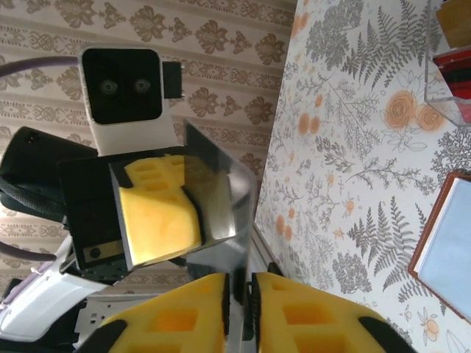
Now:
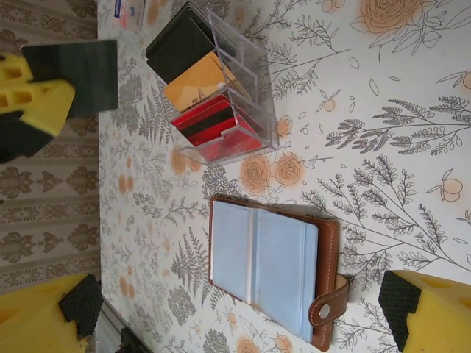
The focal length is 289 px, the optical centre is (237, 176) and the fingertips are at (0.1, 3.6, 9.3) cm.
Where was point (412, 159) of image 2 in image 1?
out of view
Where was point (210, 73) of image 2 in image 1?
out of view
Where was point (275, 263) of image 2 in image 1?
out of view
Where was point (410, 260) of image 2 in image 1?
out of view
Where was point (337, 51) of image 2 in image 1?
out of view
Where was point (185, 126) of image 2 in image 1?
[456, 67]
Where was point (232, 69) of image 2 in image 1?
out of view
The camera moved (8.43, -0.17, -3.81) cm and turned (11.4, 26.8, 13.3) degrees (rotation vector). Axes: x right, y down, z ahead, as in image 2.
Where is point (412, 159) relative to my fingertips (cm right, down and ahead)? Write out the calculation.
Match in image 1: out of view, so can't triangulate
Depth ≈ 18.1 cm
Right of the camera = (x - centre x) × depth / focal length = (412 - 237) × 18.1 / 289 = 11.0 cm
Down from the camera = (y - centre y) × depth / focal length = (159 - 176) × 18.1 / 289 = -1.1 cm
From the fingertips = (right, down, depth) - fingertips = (11.0, -1.1, 18.1) - (0.1, 3.6, 9.3) = (10.9, -4.7, 8.8) cm
If I closed now, would that point be between the fingertips? no
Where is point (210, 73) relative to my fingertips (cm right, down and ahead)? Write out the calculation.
Match in image 1: out of view, so can't triangulate
Depth ≈ 25.3 cm
Right of the camera = (x - centre x) × depth / focal length = (210 - 237) × 25.3 / 289 = -2.4 cm
Down from the camera = (y - centre y) × depth / focal length = (73 - 176) × 25.3 / 289 = -9.0 cm
From the fingertips = (right, down, depth) - fingertips = (-2.4, -9.0, 25.3) - (0.1, 3.6, 9.3) = (-2.5, -12.6, 16.0) cm
If I closed now, would that point be between the fingertips? no
